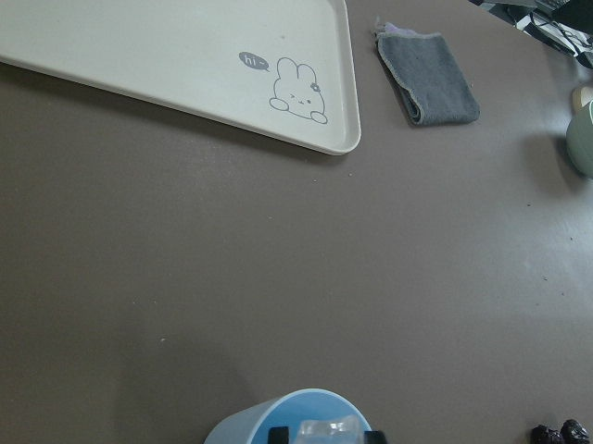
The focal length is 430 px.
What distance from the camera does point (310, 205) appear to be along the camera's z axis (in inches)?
13.98

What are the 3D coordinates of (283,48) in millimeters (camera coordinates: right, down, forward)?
(-12, -165, 403)

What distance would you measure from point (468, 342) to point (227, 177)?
0.857ft

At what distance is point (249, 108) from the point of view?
0.356 m

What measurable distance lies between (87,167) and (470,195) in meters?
0.381

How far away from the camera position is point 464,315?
0.401 meters

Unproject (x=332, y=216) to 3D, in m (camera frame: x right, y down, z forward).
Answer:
(0.030, -0.006, 0.363)

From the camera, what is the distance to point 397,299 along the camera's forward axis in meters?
0.367

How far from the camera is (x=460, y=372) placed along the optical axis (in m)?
0.373

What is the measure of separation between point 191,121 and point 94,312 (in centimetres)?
15.4

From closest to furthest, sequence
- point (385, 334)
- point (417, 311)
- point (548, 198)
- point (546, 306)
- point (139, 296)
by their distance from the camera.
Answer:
point (139, 296) < point (385, 334) < point (417, 311) < point (546, 306) < point (548, 198)

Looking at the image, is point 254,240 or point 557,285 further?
point 557,285

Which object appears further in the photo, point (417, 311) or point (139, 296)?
point (417, 311)

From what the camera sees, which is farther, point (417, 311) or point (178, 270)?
point (417, 311)

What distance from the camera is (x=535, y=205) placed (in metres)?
0.539

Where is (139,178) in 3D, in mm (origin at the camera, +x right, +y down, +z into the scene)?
(-105, -30, 288)

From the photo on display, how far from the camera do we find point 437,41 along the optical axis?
540mm

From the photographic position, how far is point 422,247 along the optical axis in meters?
0.406

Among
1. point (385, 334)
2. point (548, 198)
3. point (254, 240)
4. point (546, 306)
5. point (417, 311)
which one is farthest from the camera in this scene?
point (548, 198)

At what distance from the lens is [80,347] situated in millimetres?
236

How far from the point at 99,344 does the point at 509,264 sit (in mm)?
408

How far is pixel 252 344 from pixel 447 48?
1.489 feet

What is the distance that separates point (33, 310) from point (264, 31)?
0.301 meters
